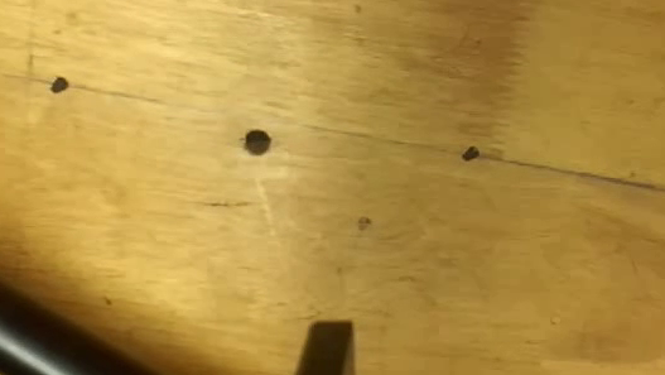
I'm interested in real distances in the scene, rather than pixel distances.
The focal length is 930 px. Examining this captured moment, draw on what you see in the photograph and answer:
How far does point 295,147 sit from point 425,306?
3.11 inches

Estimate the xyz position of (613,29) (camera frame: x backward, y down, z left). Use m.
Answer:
(-0.325, -0.056, -0.101)

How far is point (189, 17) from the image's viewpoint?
32.9 centimetres

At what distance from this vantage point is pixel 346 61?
331mm

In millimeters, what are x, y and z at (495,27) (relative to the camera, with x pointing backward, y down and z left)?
(-326, -57, -58)

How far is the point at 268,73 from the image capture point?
1.093 ft

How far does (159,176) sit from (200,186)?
1.5 centimetres

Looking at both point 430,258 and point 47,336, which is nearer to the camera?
point 47,336

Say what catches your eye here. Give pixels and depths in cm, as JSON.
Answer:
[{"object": "honey-coloured wooden table", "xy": [505, 1], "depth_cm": 32.4}]

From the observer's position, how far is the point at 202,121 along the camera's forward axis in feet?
1.110

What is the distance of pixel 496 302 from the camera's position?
1.159 ft

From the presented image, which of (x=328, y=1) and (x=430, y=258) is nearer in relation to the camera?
(x=328, y=1)

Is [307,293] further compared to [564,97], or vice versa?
[307,293]

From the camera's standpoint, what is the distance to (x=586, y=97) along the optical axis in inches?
13.06

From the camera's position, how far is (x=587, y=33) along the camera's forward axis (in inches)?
12.82

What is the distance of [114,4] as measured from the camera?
32.9cm

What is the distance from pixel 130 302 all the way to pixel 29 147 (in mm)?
67

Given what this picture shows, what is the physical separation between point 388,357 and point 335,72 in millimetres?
113
